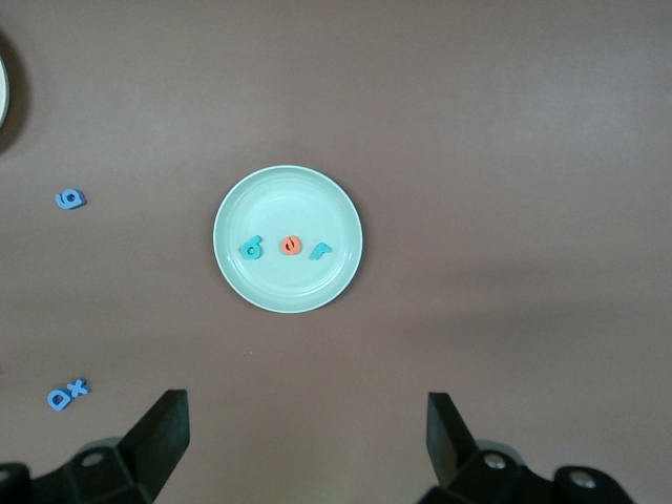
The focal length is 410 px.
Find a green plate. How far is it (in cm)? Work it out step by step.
Position in the image: (284, 289)
Edge pixels: (213, 239), (362, 239)
Size in the image = 362 - 213 = 149 px
Actual size ≈ 20.0 cm
Depth = focal length × actual size / size in the image = 410 × 20.0 / 149 = 55.0 cm
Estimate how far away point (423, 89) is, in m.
0.533
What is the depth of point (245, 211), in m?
0.553
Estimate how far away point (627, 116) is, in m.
0.538
